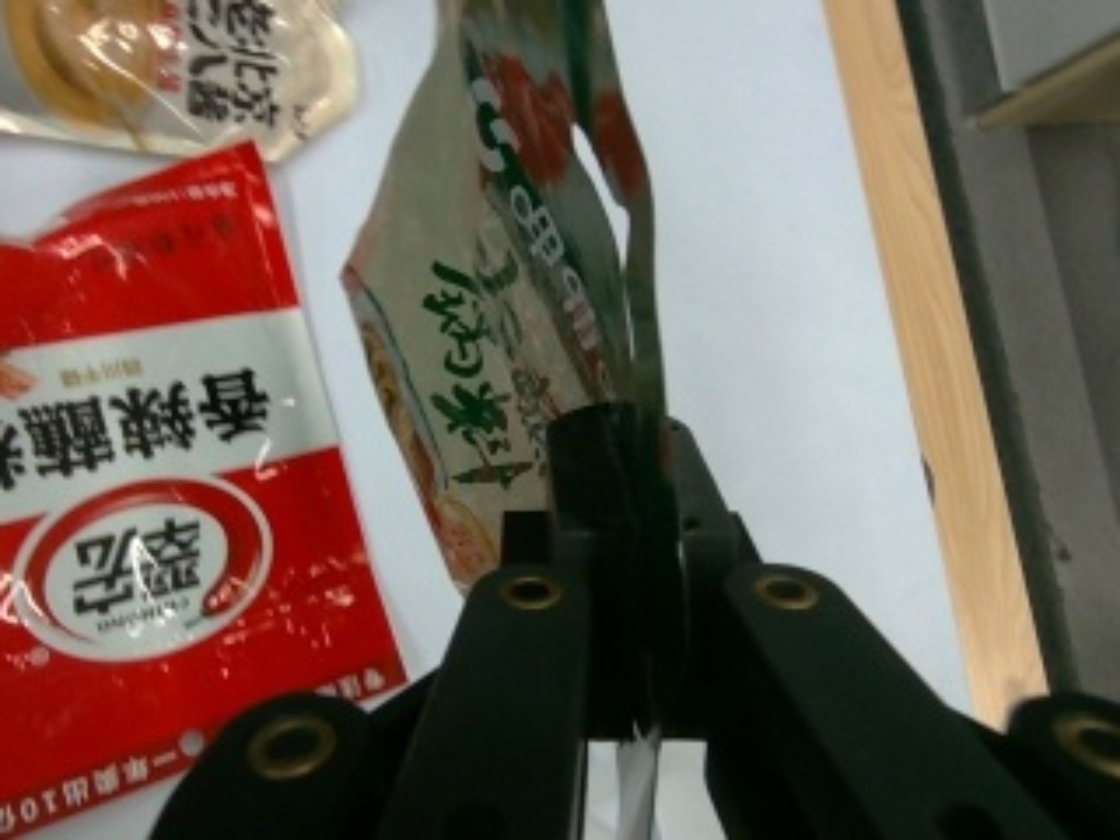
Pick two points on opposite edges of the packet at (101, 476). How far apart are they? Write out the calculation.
True span ~ 19.3 cm
Opposite edges: (48, 233), (166, 774)
Span in pixels = sqrt((166 - 48)**2 + (774 - 233)**2) = 554 px
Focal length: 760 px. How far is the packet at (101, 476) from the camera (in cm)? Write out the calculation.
Distance from the camera = focal length * true span / span in pixels = 760 * 19.3 / 554 = 26.5 cm
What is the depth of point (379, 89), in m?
0.339
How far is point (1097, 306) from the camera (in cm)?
146.8
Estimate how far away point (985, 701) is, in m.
0.462
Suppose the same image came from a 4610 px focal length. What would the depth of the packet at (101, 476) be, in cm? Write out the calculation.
Distance from the camera = focal length * true span / span in pixels = 4610 * 19.3 / 554 = 160.6 cm
